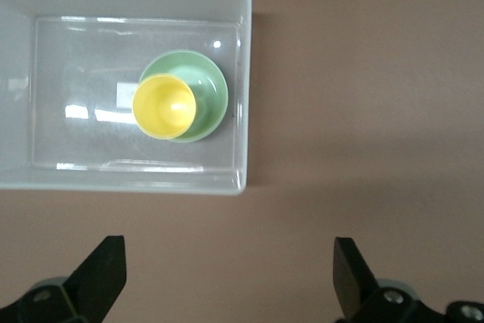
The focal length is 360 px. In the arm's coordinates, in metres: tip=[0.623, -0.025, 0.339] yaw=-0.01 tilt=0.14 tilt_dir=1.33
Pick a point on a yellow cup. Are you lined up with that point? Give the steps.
Yellow cup: pixel (164, 102)
Where the gripper would land: (237, 188)
Gap right in the picture: about -0.089 m
Gap up in the picture: about 0.105 m
Picture right, in the arm's axes = (cos(yaw), sin(yaw)) = (cos(-0.01), sin(-0.01)) = (1.000, -0.010)
Picture up, in the arm's axes = (-sin(yaw), cos(yaw)) = (0.010, 1.000)
Move = gap right * picture right + gap up * picture up = -0.089 * (1.000, -0.010) + 0.105 * (0.010, 1.000) = (-0.088, 0.106) m
Target = tip + move = (0.623, -0.025) + (-0.088, 0.106) = (0.535, 0.081) m
Distance to move = sqrt((-0.088)^2 + 0.106^2) = 0.138 m
Lined up (within 0.02 m)? 0.138 >= 0.02, so no
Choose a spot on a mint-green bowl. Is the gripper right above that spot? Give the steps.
Mint-green bowl: pixel (190, 66)
Where the gripper would land: (237, 188)
Gap right in the picture: about -0.064 m
Gap up in the picture: about 0.161 m
Picture right, in the arm's axes = (cos(yaw), sin(yaw)) = (cos(-0.01), sin(-0.01)) = (1.000, -0.010)
Picture up, in the arm's axes = (-sin(yaw), cos(yaw)) = (0.010, 1.000)
Move = gap right * picture right + gap up * picture up = -0.064 * (1.000, -0.010) + 0.161 * (0.010, 1.000) = (-0.062, 0.162) m
Target = tip + move = (0.623, -0.025) + (-0.062, 0.162) = (0.561, 0.137) m
Distance to move = sqrt((-0.062)^2 + 0.162^2) = 0.173 m
Lined up (within 0.02 m)? 0.173 >= 0.02, so no
